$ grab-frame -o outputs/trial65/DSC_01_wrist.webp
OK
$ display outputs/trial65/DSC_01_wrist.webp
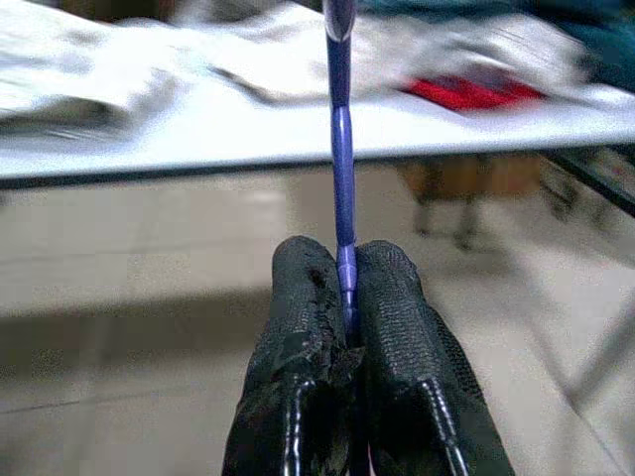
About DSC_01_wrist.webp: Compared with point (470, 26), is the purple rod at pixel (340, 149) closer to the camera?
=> yes
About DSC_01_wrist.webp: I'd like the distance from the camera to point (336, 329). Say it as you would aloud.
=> sixty-five millimetres
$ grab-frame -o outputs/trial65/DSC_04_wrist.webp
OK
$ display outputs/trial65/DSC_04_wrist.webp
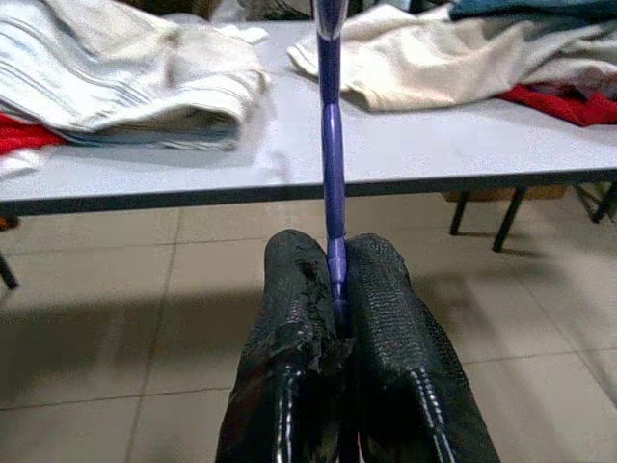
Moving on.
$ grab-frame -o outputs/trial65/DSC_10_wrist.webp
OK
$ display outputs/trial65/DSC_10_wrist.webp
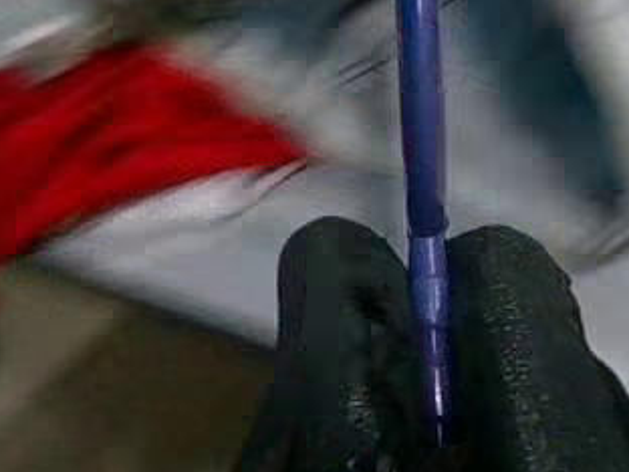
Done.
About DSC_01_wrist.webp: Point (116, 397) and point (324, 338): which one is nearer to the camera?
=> point (324, 338)
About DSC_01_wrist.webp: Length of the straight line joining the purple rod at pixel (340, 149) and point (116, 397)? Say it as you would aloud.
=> one thousand twenty-five millimetres
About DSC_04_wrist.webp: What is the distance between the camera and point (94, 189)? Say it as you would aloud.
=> two hundred eighty-eight millimetres
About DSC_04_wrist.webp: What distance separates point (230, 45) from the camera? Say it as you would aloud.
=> four hundred thirty-nine millimetres
